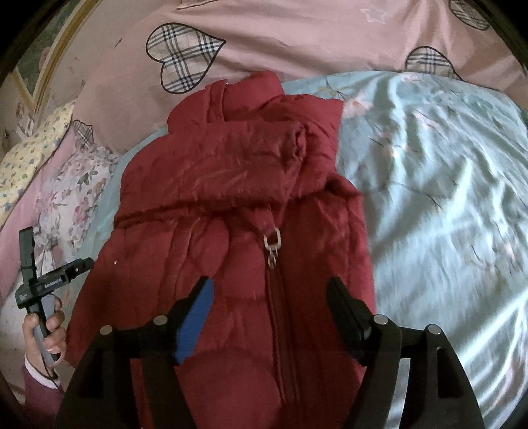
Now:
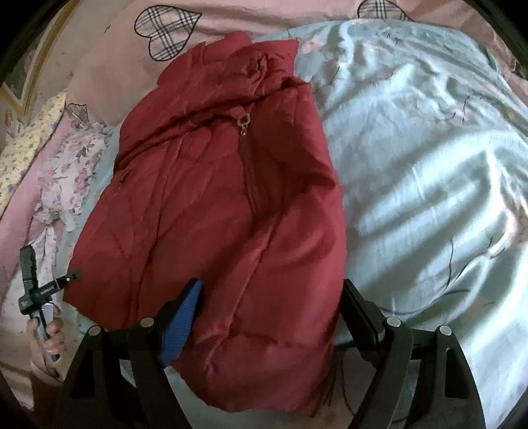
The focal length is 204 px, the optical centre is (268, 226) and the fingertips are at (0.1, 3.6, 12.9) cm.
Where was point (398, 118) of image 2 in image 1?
[453, 269]
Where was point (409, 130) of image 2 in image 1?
[459, 291]
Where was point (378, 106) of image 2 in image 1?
[436, 247]
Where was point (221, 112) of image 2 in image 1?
[243, 210]
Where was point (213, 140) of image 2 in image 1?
[232, 253]
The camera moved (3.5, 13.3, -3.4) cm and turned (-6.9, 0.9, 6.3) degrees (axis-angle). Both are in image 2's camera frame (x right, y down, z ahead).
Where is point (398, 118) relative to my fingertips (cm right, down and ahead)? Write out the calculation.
Same point in image 1: (453, 269)
Lens distortion: too large to triangulate
Depth by eye: about 17.8 cm
Right of the camera: about 15.3 cm
Down from the camera: about -12.7 cm
From the fingertips = (right, down, depth) - fingertips = (15.3, -12.7, 17.8) - (0.1, 3.6, 12.9) = (15.2, -16.3, 4.9) cm
Is that point where the fingertips would close? no
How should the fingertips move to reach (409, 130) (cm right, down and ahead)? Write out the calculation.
Same point in image 1: (459, 291)
Lens distortion: too large to triangulate
Depth by eye: about 16.6 cm
Right of the camera: about 15.5 cm
Down from the camera: about -10.5 cm
From the fingertips = (right, down, depth) - fingertips = (15.5, -10.5, 16.6) - (0.1, 3.6, 12.9) = (15.4, -14.1, 3.7) cm
Is that point where the fingertips would close? no
